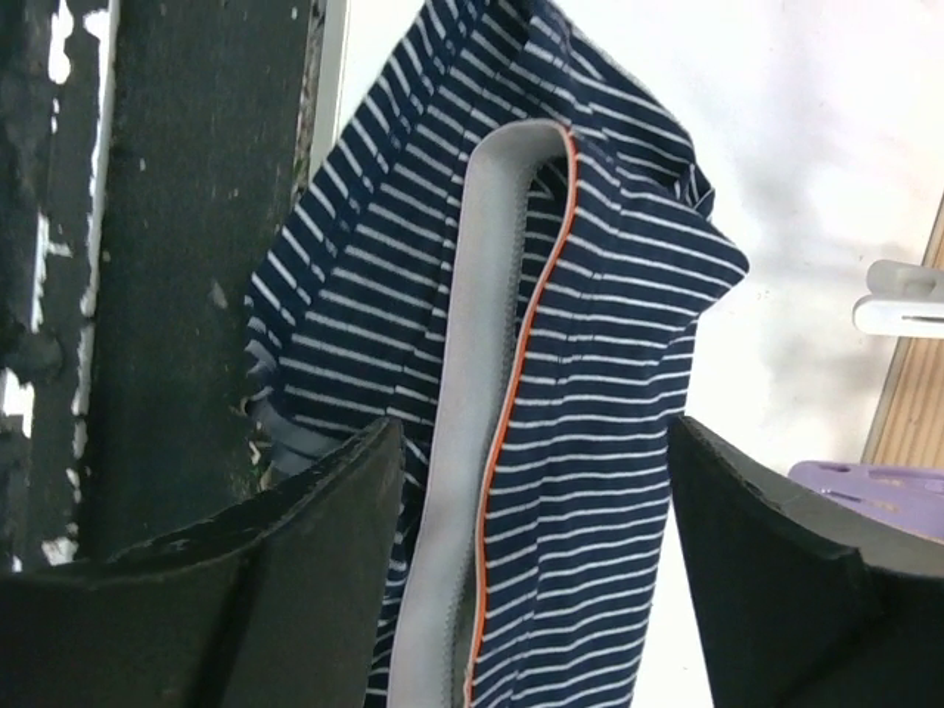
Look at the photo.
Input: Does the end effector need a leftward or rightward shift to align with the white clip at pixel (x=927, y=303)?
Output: Right.
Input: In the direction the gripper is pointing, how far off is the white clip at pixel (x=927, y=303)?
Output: ~6.1 cm.
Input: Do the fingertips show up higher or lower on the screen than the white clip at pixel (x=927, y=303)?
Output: Lower.
